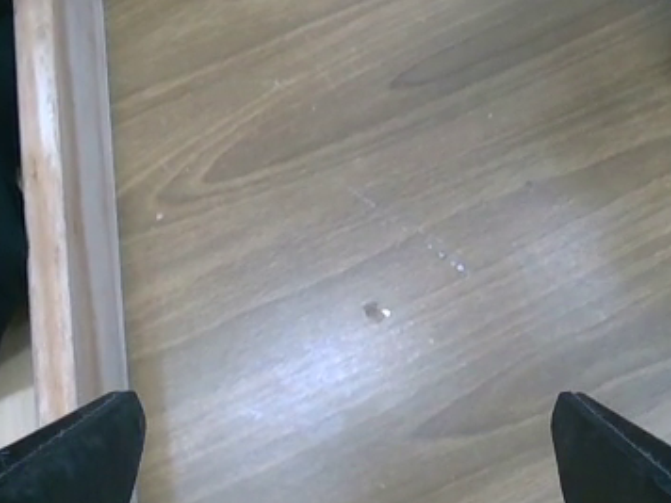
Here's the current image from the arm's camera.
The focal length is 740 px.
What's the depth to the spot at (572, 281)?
Estimated at 31.5 cm.
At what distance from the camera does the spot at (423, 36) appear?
Roughly 34.6 cm from the viewpoint.
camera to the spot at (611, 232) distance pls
The depth is 31.7 cm.
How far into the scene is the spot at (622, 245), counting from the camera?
It's 31.5 cm away.
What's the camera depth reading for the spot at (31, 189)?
Depth: 30.0 cm.
